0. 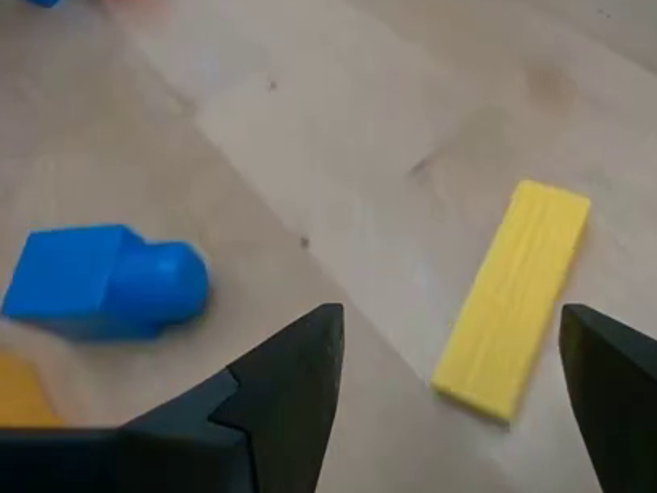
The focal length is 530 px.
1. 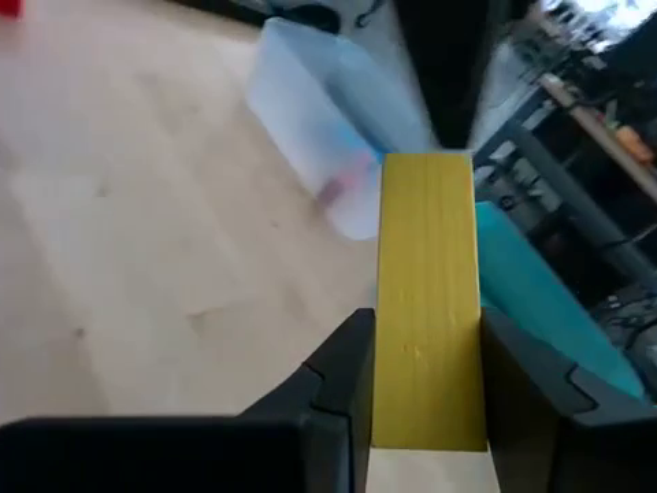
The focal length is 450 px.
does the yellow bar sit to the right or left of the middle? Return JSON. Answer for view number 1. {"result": "right"}
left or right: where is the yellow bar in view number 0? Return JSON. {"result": "right"}
